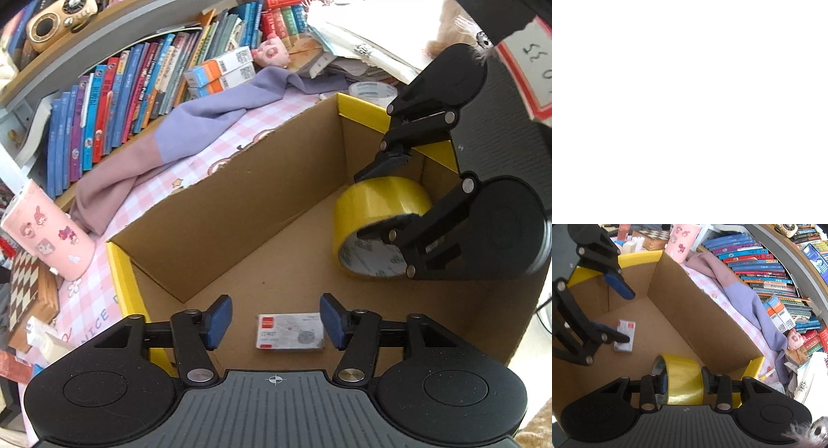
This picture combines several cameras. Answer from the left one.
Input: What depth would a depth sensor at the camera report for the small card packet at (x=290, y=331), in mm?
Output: 197
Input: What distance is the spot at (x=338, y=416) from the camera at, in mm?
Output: 45
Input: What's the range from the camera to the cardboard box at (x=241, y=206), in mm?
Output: 221
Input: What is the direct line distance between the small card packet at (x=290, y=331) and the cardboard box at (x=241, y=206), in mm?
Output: 113
